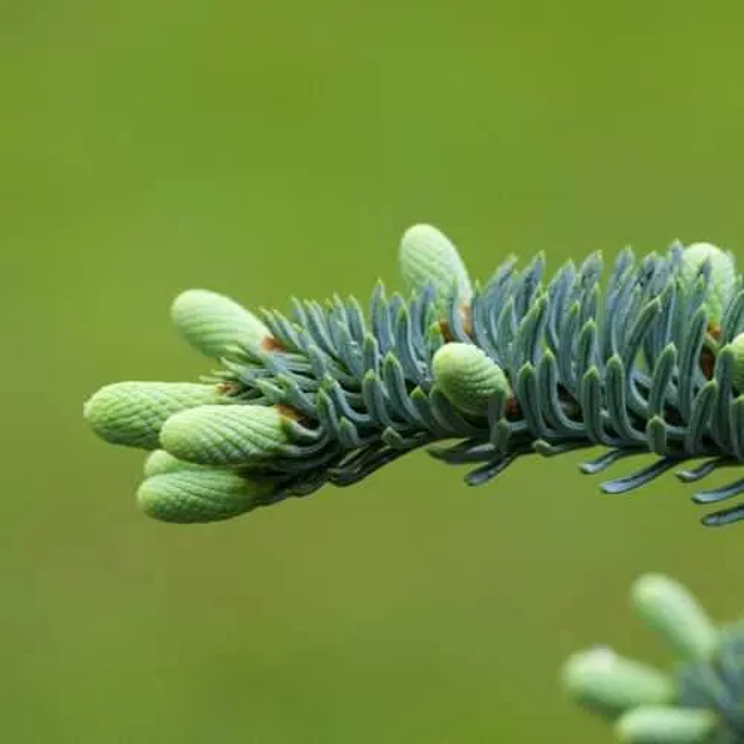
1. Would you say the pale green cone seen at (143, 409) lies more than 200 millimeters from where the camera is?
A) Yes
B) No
A
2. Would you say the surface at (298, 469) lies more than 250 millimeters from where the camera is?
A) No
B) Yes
B
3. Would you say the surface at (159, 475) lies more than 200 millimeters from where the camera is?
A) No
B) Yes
B
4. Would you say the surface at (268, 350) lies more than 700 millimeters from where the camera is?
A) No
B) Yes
A
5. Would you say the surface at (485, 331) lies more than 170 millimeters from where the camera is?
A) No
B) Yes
B
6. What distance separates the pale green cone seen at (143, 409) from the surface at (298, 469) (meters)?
0.026 meters
